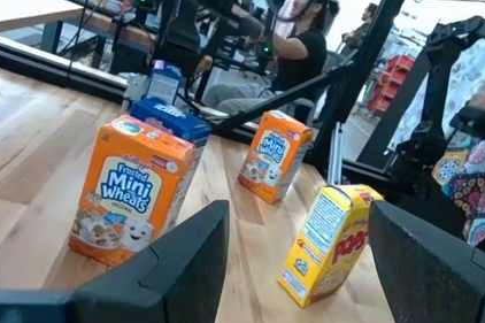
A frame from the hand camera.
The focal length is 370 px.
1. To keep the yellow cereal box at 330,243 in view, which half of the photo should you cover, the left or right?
left
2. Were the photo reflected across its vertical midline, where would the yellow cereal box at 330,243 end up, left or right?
left
